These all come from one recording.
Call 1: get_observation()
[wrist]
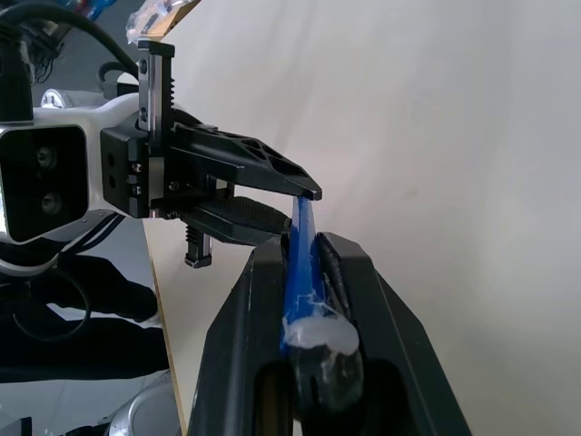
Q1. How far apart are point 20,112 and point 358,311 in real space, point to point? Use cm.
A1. 15

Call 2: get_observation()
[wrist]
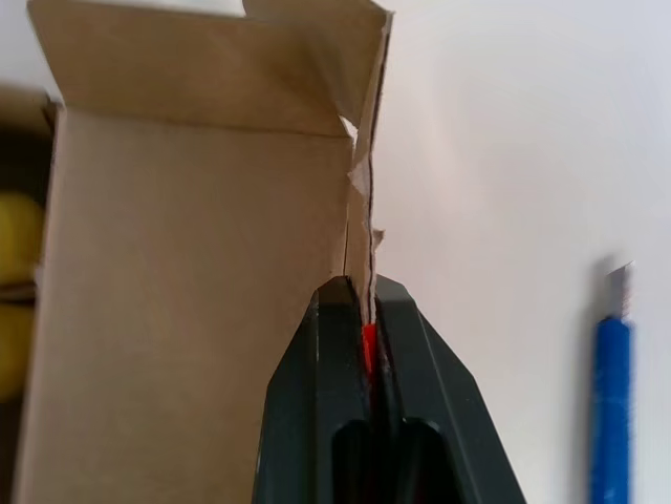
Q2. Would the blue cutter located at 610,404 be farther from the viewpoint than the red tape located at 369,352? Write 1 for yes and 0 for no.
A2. 1

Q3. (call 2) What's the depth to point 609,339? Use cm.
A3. 17

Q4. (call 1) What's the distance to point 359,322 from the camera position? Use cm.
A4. 6

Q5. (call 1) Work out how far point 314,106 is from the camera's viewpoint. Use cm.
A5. 30

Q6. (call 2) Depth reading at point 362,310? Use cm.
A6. 7

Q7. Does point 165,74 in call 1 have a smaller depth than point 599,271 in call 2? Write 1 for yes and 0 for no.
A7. 1

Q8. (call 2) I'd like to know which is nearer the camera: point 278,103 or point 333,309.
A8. point 333,309

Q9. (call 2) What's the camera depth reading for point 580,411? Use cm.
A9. 17

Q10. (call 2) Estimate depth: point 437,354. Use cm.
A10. 7

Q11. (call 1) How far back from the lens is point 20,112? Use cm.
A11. 14

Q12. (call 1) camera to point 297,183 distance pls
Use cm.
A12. 13

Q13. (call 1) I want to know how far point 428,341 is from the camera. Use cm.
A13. 6

